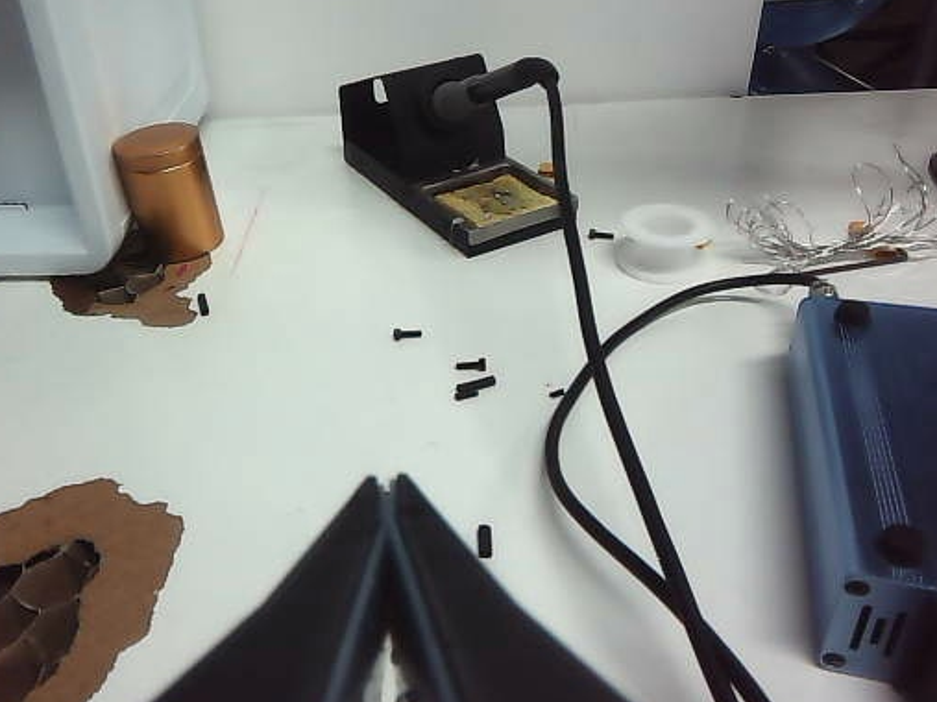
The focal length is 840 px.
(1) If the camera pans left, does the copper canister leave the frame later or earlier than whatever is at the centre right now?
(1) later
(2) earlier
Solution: 1
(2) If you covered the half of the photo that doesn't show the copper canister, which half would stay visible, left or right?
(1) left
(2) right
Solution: 1
